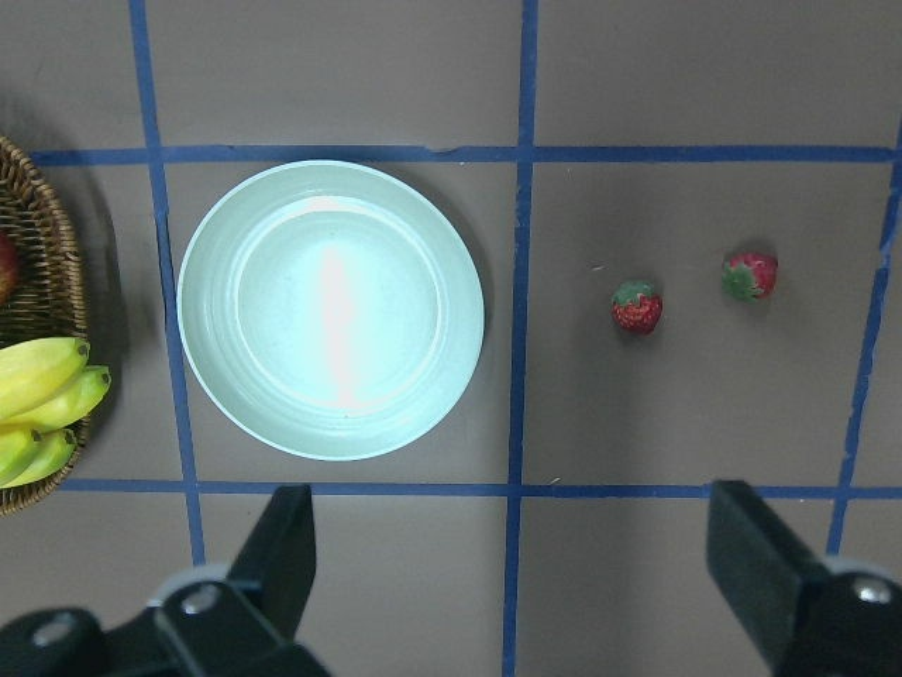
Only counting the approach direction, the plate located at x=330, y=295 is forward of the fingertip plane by 28.7 centimetres.
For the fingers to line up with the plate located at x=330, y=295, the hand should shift 10.6 centimetres to the left.
